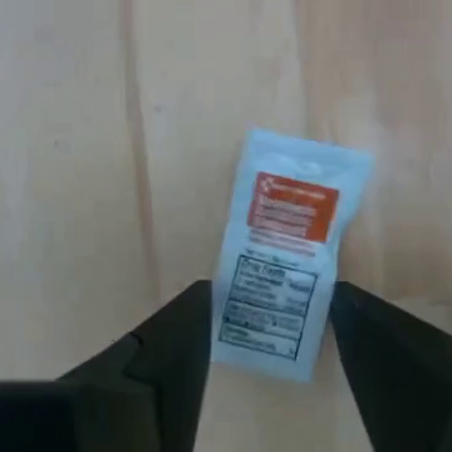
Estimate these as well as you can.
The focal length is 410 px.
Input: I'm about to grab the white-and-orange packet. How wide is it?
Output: 30 mm
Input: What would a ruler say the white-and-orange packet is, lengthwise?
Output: 61 mm
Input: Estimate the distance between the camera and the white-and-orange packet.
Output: 104 mm
